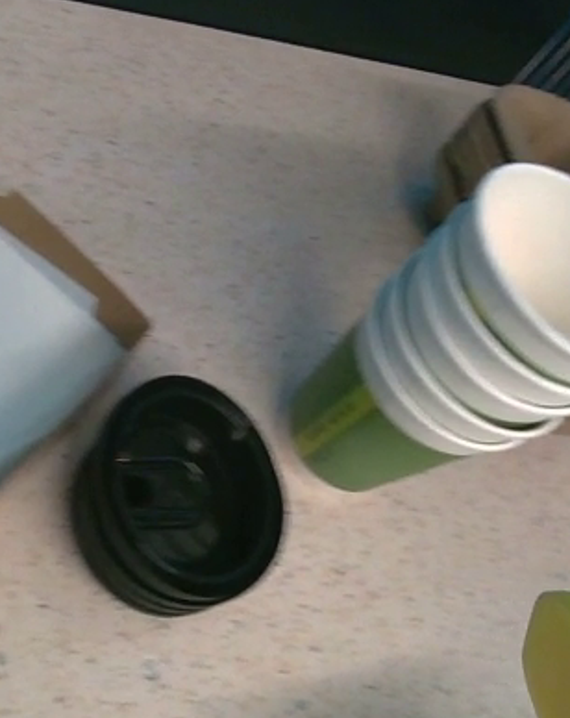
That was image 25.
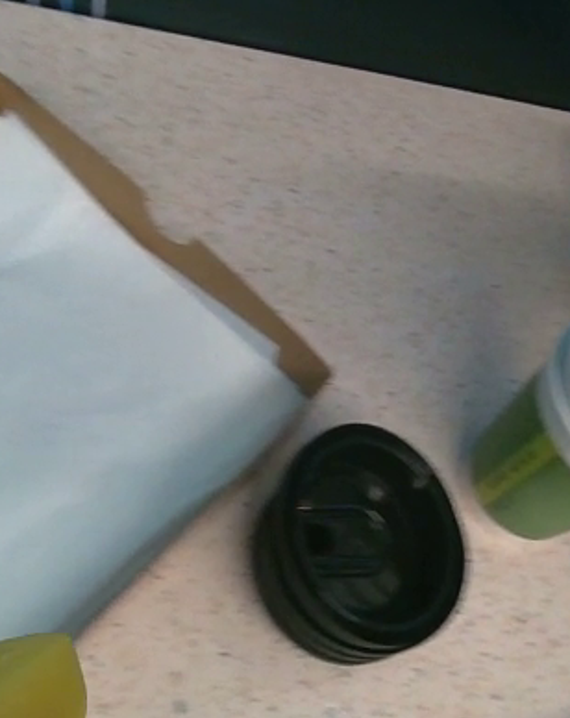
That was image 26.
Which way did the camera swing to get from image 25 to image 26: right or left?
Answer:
left
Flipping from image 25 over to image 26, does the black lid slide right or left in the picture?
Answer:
right
